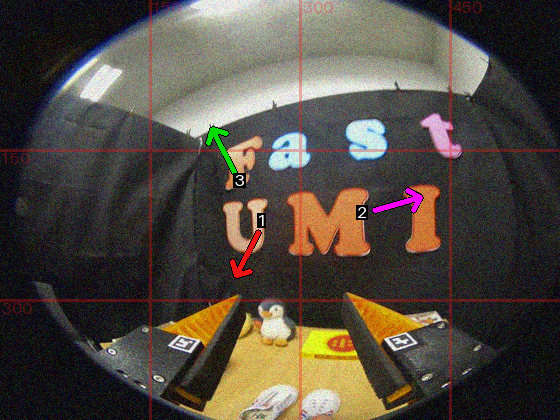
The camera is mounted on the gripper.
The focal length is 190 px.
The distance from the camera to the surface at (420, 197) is 67.5 cm.
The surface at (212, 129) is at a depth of 140.5 cm.
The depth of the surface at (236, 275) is 109.9 cm.
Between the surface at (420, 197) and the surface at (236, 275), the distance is 112.0 cm.
